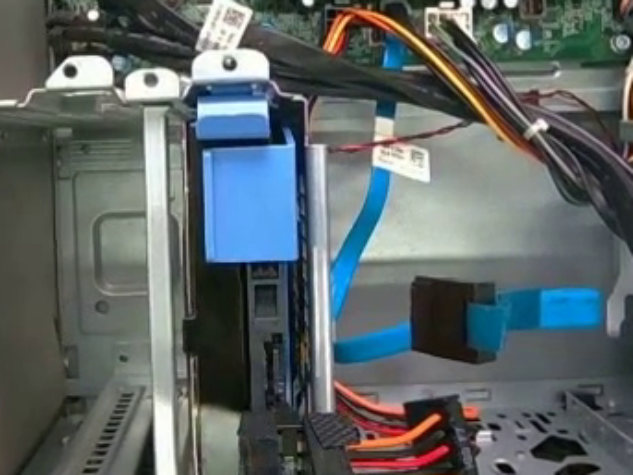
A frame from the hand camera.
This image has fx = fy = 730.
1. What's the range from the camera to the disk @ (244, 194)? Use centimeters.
I'd estimate 16.5cm.
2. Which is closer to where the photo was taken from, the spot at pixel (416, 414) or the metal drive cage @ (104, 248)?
That would be the spot at pixel (416, 414).
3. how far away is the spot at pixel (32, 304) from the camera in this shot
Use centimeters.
Approximately 26.4cm.
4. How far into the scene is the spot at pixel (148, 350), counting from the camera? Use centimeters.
The camera is 32.4cm from the spot at pixel (148, 350).
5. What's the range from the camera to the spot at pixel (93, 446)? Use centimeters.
Maybe 25.4cm.
